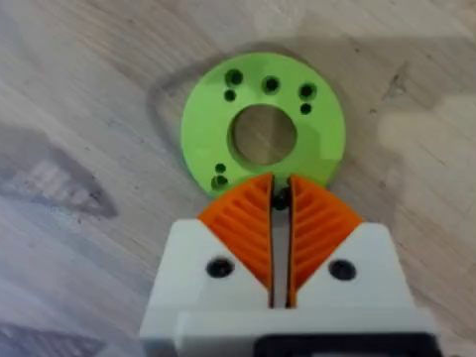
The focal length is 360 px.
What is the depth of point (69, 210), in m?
0.227
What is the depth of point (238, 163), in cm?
20.4
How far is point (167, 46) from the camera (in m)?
0.203
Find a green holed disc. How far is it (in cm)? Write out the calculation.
Location: (257, 78)
Edges: (182, 129), (343, 114)
Span in the image = √((343 - 182)² + (129 - 114)²) = 162 px
Physical span ≈ 8.8 cm
Distance = focal length · physical span / span in the image = 360 · 8.8 / 162 = 19.6 cm
